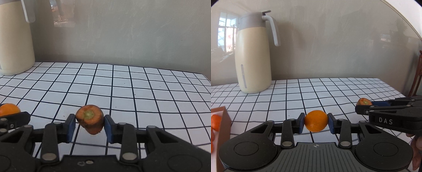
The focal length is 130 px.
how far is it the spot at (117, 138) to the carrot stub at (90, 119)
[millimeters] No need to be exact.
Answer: around 47 mm
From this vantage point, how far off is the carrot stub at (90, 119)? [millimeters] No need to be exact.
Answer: around 135 mm
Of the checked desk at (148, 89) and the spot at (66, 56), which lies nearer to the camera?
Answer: the checked desk at (148, 89)
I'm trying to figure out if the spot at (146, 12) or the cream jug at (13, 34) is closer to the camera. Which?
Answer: the cream jug at (13, 34)
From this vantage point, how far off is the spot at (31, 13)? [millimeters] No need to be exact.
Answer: around 274 mm
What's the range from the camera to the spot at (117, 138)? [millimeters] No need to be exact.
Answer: around 95 mm
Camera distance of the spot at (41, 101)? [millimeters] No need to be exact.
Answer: around 242 mm
